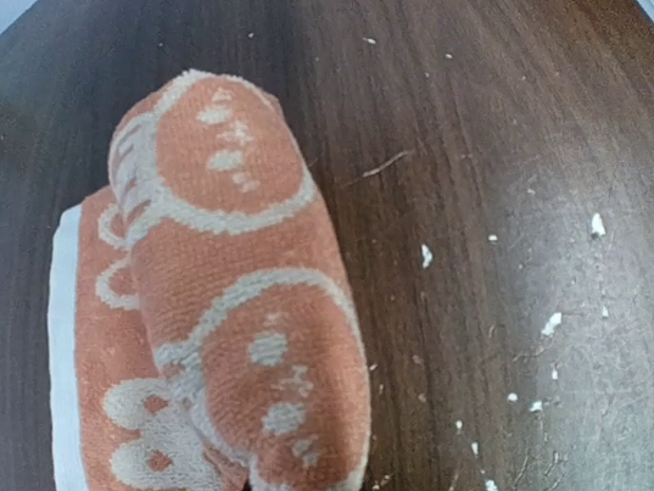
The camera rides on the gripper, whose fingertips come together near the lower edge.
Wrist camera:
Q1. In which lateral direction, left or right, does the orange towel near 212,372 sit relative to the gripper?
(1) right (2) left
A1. (2) left

